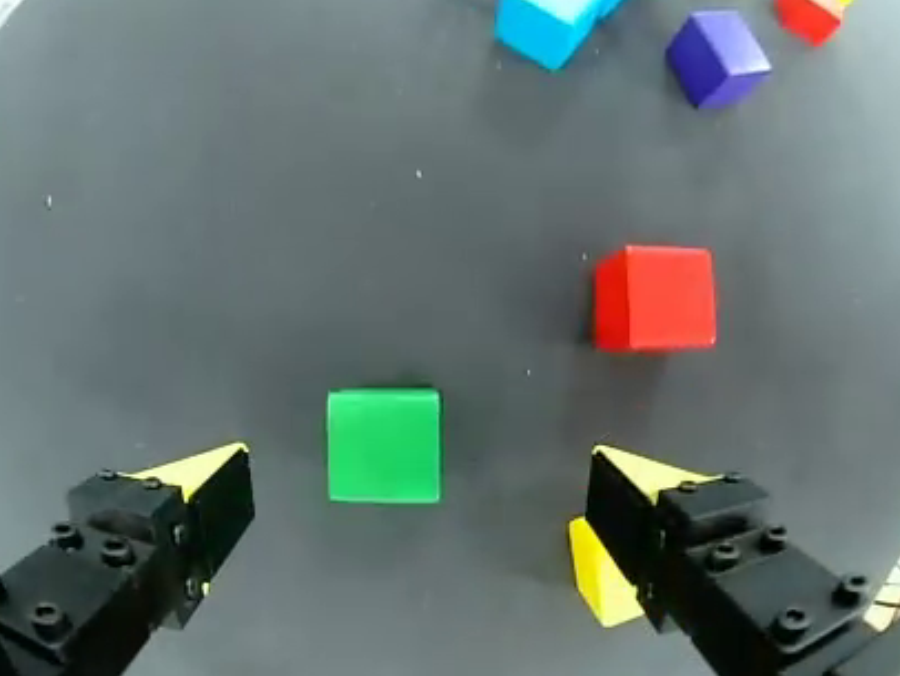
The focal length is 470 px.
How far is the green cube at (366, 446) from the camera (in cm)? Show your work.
True size: about 3.1 cm
Endpoints: (326, 446), (442, 446)
Size in pixels = 442 - 326 = 116 px
Distance = focal length * true size / size in pixels = 470 * 3.1 / 116 = 12.6 cm
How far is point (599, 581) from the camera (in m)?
0.110
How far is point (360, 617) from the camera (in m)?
0.135
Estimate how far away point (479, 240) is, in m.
0.157
